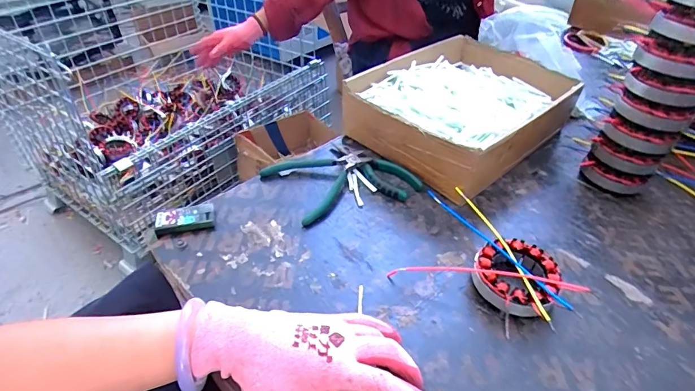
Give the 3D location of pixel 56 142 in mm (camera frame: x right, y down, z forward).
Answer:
(-770, -140, 1086)

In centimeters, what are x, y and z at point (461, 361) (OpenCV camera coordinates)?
(10.6, 15.5, 38.2)

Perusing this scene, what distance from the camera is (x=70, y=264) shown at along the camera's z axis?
3.932 feet

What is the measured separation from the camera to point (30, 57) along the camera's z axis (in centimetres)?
99.2

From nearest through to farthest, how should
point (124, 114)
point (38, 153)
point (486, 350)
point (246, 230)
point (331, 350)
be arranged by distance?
point (331, 350)
point (486, 350)
point (246, 230)
point (38, 153)
point (124, 114)

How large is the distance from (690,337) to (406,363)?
1.014 feet

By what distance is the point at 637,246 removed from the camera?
0.506m

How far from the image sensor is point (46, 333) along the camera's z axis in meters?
0.294

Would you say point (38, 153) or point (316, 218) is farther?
point (38, 153)

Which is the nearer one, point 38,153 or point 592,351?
point 592,351

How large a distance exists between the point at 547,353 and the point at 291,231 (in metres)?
0.299

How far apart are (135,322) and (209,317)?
6.0 cm

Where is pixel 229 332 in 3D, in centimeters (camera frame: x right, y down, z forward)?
(-8.5, 9.9, 29.5)

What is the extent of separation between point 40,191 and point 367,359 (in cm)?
149.5

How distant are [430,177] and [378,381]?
0.323 metres

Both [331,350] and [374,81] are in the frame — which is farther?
[374,81]

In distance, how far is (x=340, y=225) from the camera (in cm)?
51.0

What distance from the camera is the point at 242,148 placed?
113.8 cm

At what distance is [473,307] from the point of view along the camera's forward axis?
42.7 centimetres

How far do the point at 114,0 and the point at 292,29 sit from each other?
0.957 metres

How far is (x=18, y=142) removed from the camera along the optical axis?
124.4cm

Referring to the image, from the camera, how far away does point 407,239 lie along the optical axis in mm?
493

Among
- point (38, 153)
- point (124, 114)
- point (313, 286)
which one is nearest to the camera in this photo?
point (313, 286)
